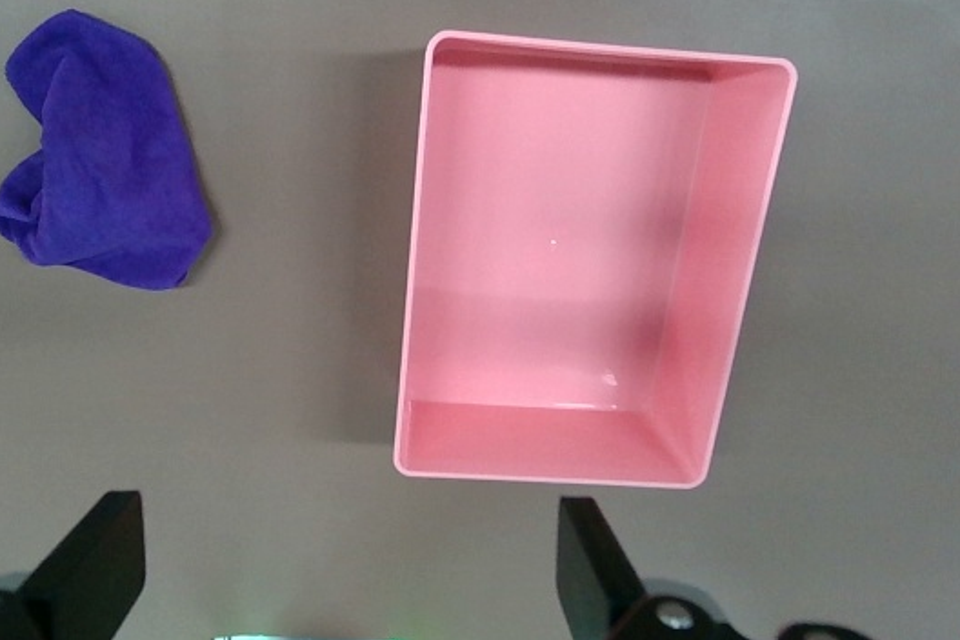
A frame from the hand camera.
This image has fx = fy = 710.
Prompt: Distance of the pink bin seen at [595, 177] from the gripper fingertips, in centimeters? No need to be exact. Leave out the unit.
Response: 45

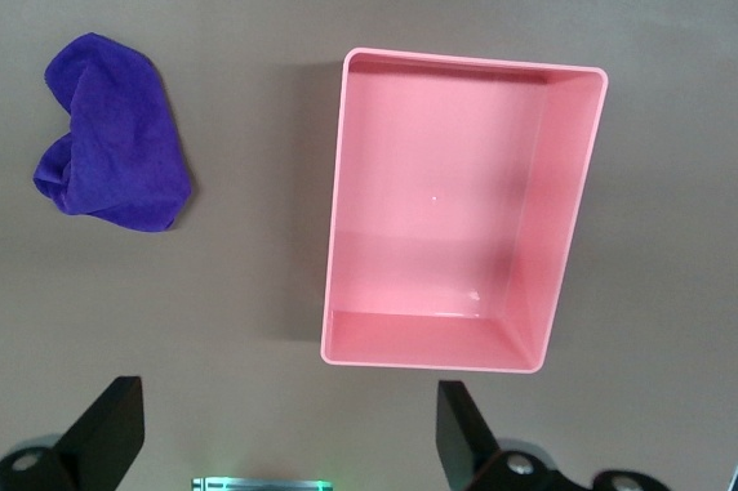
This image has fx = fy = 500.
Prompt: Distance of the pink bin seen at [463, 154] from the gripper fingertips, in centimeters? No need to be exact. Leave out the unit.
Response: 45

